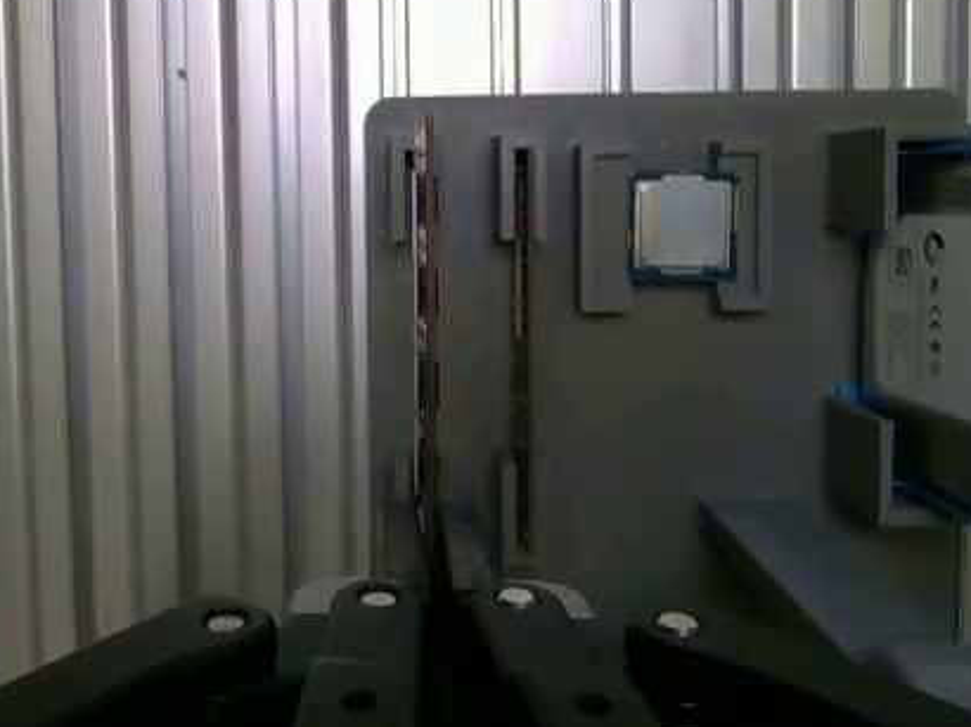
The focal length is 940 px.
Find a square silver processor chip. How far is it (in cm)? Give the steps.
Pixel: (685, 211)
Edge pixels: (683, 174), (683, 278)
Size in the image = 278 - 174 = 104 px
Physical size ≈ 3.5 cm
Distance = focal length * physical size / size in the image = 940 * 3.5 / 104 = 31.6 cm
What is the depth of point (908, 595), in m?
0.327
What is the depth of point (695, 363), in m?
0.326
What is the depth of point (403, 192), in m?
0.325
